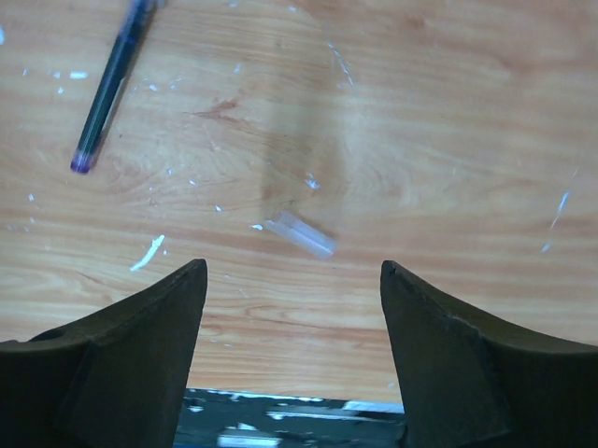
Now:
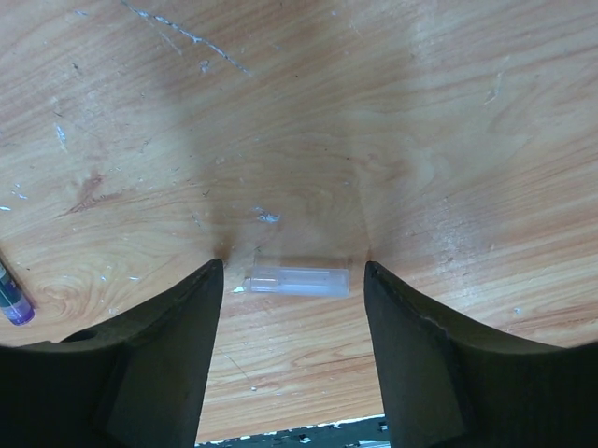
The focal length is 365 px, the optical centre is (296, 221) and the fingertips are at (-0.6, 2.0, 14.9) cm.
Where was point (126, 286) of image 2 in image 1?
[180, 185]
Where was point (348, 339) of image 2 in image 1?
[301, 303]
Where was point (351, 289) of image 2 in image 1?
[331, 260]
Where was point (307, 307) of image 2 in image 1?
[290, 262]
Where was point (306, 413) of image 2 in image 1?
[220, 373]
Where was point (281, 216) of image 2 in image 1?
[320, 186]
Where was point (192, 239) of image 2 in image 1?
[257, 174]
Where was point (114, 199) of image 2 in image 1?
[231, 122]
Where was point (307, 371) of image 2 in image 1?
[252, 324]
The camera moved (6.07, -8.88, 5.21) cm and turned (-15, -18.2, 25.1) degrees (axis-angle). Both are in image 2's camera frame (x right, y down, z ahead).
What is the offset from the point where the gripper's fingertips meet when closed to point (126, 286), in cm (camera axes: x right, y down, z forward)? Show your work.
Match in image 1: (180, 185)
Lens distortion: small
Without the rotation = (180, 185) rotated by (15, 18.2, -25.1) degrees = (269, 119)
Disparity in y = 119 - 286 = -167 px
Pixels from centre = 119 - 221 = -102 px
Depth = (focal length · move down - pixels from centre · move ahead) / disparity = (365 · (-8.88) - (-102) · 5.21) / (-167) = (-3241.2 - (-531.42)) / (-167) = -2709.78 / (-167) = 16.2 cm
Right of the camera = (x - centre x) · depth / focal length = (126 - 296) · 16.2 / 365 = -7.5 cm
Down from the camera = (y - centre y) · depth / focal length = (286 - 221) · 16.2 / 365 = 2.9 cm
Offset = (right, down, depth) - fingertips = (-7.5, 2.9, 16.2) - (-0.6, 2.0, 14.9) = (-6.9, 0.9, 1.3) cm
If I closed now, would that point be between the fingertips? no
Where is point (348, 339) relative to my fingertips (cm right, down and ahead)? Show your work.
Match in image 1: (301, 303)
Lens distortion: small
Without the rotation = (301, 303) rotated by (15, 18.2, -25.1) degrees = (433, 174)
Disparity in y = 174 - 339 = -165 px
Pixels from centre = 174 - 221 = -47 px
Depth = (focal length · move down - pixels from centre · move ahead) / disparity = (365 · (-8.88) - (-47) · 5.21) / (-165) = (-3241.2 - (-244.87)) / (-165) = -2996.33 / (-165) = 18.2 cm
Right of the camera = (x - centre x) · depth / focal length = (348 - 296) · 18.2 / 365 = 2.6 cm
Down from the camera = (y - centre y) · depth / focal length = (339 - 221) · 18.2 / 365 = 5.9 cm
Offset = (right, down, depth) - fingertips = (2.6, 5.9, 18.2) - (-0.6, 2.0, 14.9) = (3.2, 3.9, 3.3) cm
If I closed now, would that point be between the fingertips? no
